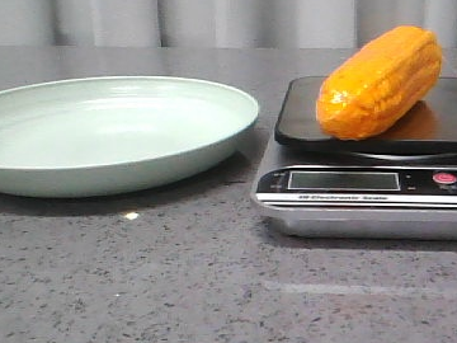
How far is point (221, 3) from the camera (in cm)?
74.8
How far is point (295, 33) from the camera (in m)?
0.79
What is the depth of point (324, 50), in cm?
76.8
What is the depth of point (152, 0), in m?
0.76
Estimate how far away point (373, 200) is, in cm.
28.8
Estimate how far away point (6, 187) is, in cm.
31.5
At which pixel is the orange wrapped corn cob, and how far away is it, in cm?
(378, 80), 31.0 cm
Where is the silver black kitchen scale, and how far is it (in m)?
(401, 149), 0.323 m
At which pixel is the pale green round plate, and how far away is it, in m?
(18, 140), 0.425 m
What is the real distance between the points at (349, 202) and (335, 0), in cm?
51.3
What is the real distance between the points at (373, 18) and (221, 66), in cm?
21.3
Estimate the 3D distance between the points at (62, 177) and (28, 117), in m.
0.17
